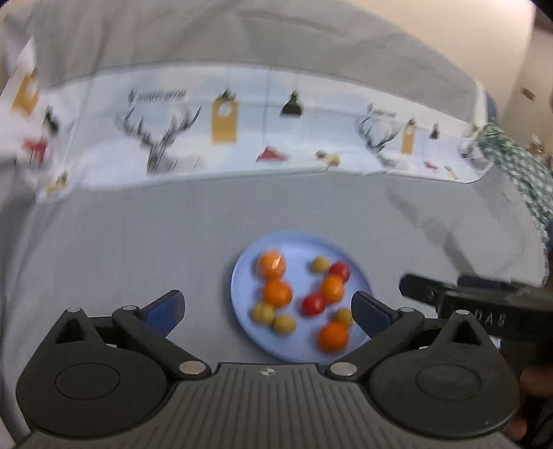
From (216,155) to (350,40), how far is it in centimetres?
47.6

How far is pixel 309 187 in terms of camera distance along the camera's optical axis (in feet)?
1.719

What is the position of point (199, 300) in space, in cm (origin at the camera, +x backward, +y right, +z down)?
(-31.1, -9.0, 8.8)

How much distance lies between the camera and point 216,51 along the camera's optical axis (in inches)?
17.85

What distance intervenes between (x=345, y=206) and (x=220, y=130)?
0.332m

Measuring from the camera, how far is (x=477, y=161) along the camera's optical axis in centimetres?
84.3

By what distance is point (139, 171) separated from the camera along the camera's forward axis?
1.503 feet

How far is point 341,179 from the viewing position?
569 millimetres

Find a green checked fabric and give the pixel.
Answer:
[518,173]

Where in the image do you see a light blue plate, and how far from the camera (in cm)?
[242,290], 32.2 cm

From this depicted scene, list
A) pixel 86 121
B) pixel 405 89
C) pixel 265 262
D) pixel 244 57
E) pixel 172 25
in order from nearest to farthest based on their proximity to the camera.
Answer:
pixel 265 262
pixel 172 25
pixel 86 121
pixel 244 57
pixel 405 89

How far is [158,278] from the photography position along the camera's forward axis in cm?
31.9

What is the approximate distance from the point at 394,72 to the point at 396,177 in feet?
1.108

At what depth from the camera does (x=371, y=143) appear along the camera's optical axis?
0.723 m

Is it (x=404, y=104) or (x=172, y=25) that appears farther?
(x=404, y=104)

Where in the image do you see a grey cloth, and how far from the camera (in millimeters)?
[138,242], 348 millimeters

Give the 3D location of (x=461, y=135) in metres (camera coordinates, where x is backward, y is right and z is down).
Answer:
(-0.860, 0.856, -0.429)

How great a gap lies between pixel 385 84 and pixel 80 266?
85.2 cm

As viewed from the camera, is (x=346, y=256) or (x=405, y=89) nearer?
(x=346, y=256)

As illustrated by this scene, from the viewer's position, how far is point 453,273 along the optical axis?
1.429 ft
